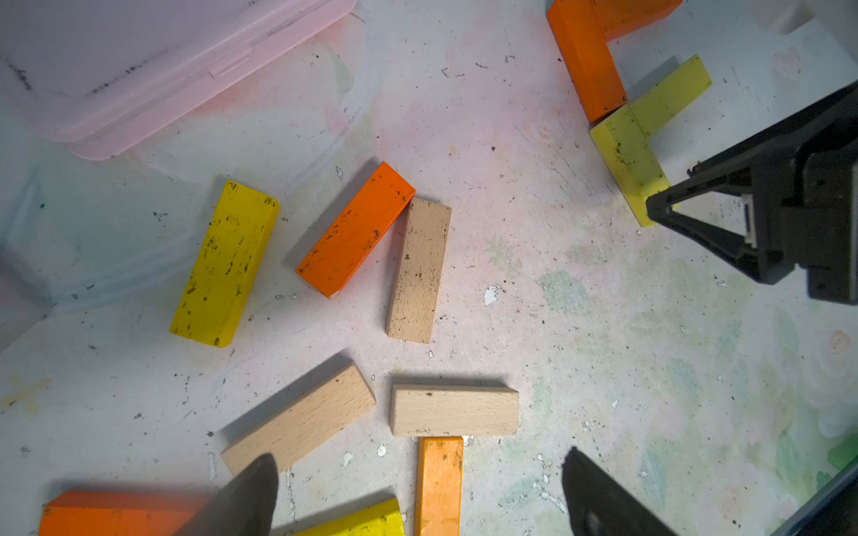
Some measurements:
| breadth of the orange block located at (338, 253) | 28 mm. |
